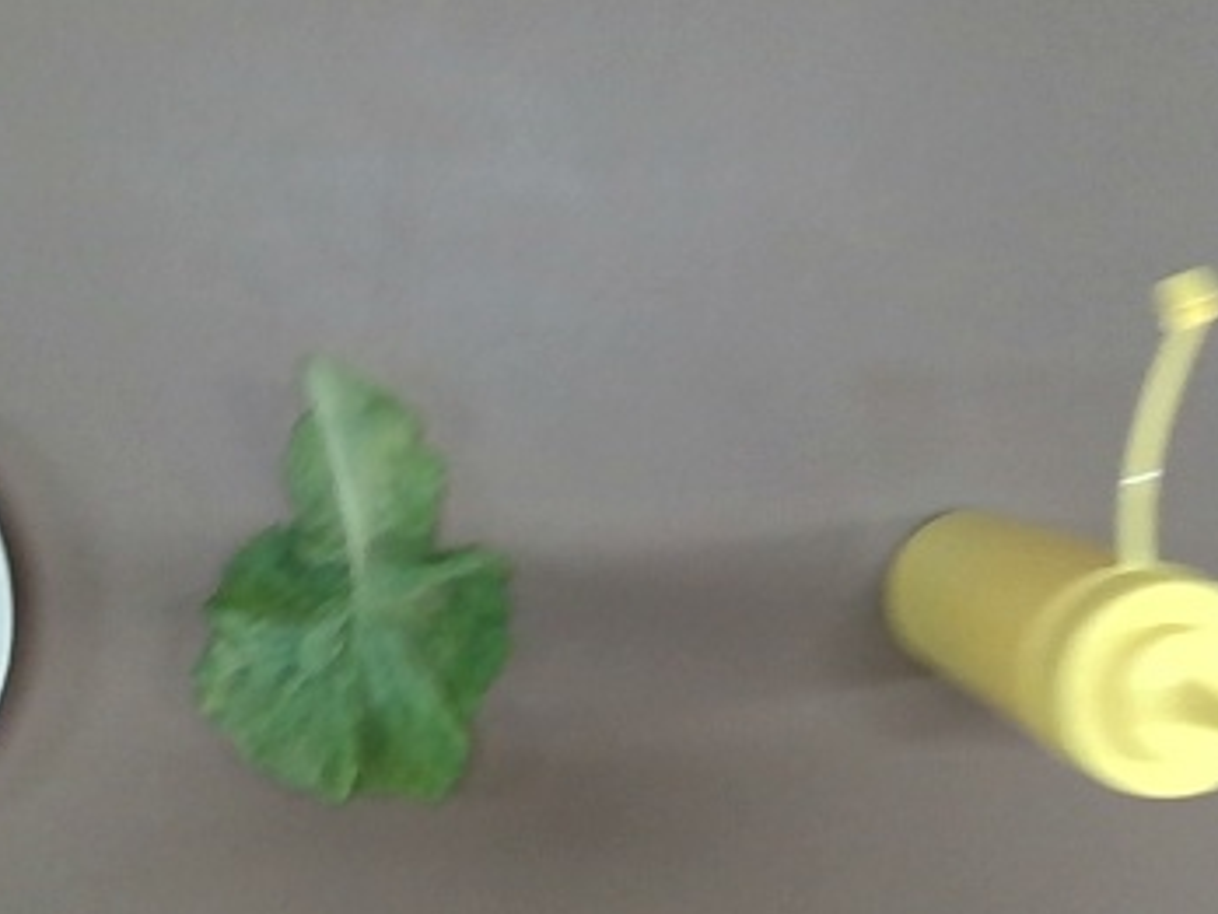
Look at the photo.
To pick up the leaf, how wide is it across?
4.4 inches
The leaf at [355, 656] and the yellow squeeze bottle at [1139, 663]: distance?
10.7 inches
